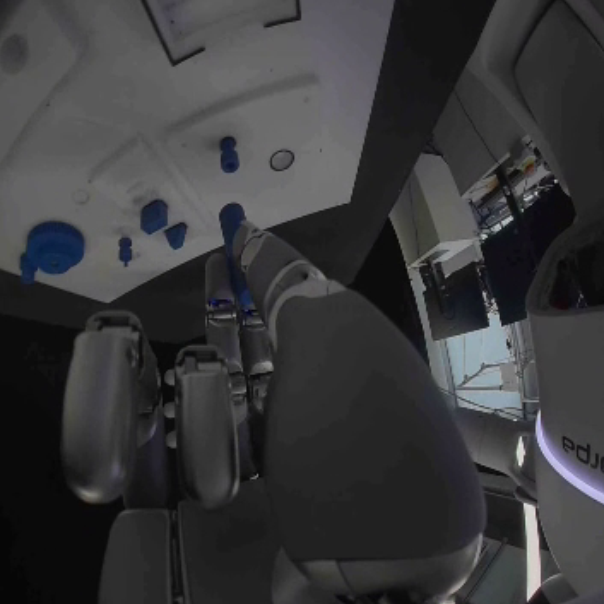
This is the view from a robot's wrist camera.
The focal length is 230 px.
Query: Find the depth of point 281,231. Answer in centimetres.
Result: Roughly 31.2 cm
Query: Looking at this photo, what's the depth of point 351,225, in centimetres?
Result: Roughly 36.1 cm
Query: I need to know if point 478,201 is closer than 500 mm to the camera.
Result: No
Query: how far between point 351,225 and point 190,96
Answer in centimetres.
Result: Roughly 28.5 cm
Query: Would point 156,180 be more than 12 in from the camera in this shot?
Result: No
